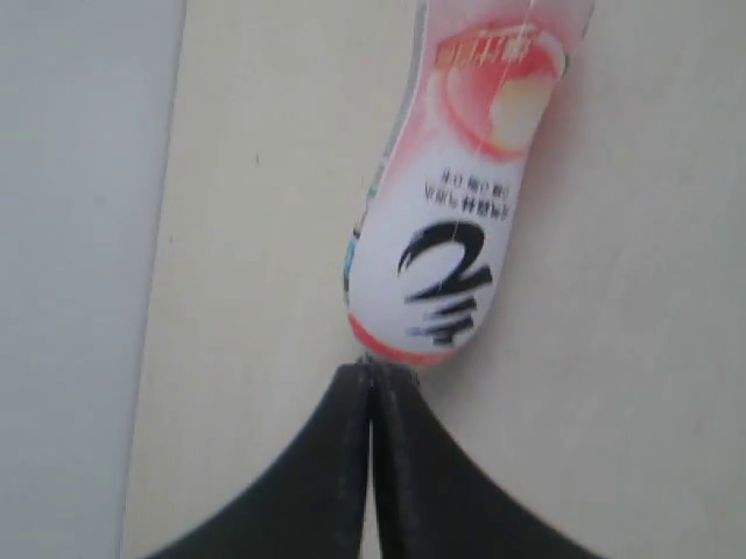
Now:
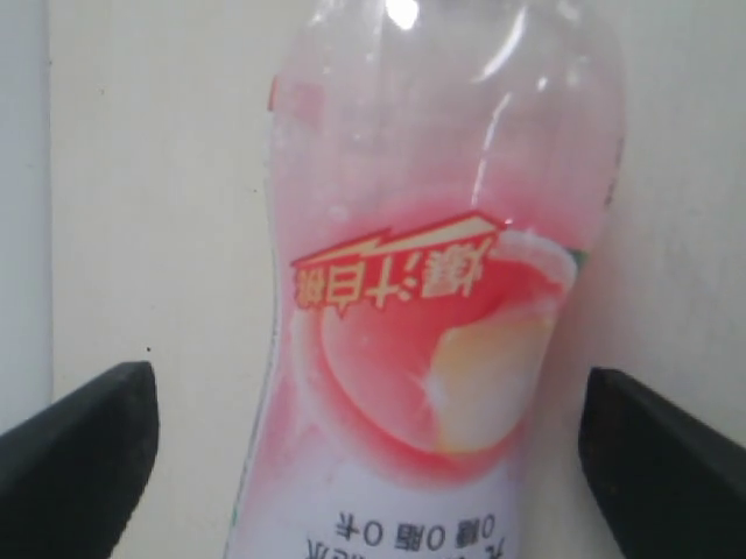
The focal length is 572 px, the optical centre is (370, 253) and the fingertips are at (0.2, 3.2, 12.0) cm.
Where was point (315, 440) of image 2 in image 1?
[434, 135]
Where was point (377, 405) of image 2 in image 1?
[467, 119]
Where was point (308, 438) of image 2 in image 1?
[430, 134]
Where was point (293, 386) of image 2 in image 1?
[424, 111]
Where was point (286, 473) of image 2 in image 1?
[417, 151]
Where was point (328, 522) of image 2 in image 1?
[437, 175]
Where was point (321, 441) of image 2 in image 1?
[437, 136]
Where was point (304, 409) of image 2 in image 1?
[430, 121]
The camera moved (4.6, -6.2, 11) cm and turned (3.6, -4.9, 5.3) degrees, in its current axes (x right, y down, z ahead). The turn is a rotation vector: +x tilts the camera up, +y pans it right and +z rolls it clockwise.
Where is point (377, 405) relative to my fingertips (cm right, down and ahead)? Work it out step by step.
Match in image 1: (467, 119)
Lens distortion: small
With the camera's turn undone = (467, 119) rotated by (-3.6, 4.9, -5.3) degrees = (505, 144)
Parallax in y = 144 - 405 = -261 px
Pixels from centre = 144 - 253 = -109 px
Depth = (focal length × move down - pixels from centre × move ahead) / parallax = (572 × (-6.2) - (-109) × 11) / (-261) = (-3546.4 - (-1199)) / (-261) = -2347.4 / (-261) = 9.0 cm
Right of the camera = (x - centre x) × depth / focal length = (377 - 370) × 9.0 / 572 = 0.1 cm
Down from the camera = (y - centre y) × depth / focal length = (405 - 253) × 9.0 / 572 = 2.4 cm
Offset = (right, down, depth) - fingertips = (0.1, 2.4, 9.0) - (0.2, 3.2, 12.0) = (-0.1, -0.8, -3.0) cm
Between the fingers? maybe
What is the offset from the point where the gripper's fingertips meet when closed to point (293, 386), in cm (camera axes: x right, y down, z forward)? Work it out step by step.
Match in image 1: (424, 111)
Lens distortion: small
With the camera's turn undone = (424, 111) rotated by (-3.6, 4.9, -5.3) degrees = (461, 141)
Parallax in y = 141 - 386 = -245 px
Pixels from centre = 141 - 253 = -112 px
Depth = (focal length × move down - pixels from centre × move ahead) / parallax = (572 × (-6.2) - (-112) × 11) / (-245) = (-3546.4 - (-1232)) / (-245) = -2314.4 / (-245) = 9.4 cm
Right of the camera = (x - centre x) × depth / focal length = (293 - 370) × 9.4 / 572 = -1.3 cm
Down from the camera = (y - centre y) × depth / focal length = (386 - 253) × 9.4 / 572 = 2.2 cm
Offset = (right, down, depth) - fingertips = (-1.3, 2.2, 9.4) - (0.2, 3.2, 12.0) = (-1.5, -1.0, -2.6) cm
Between the fingers? no
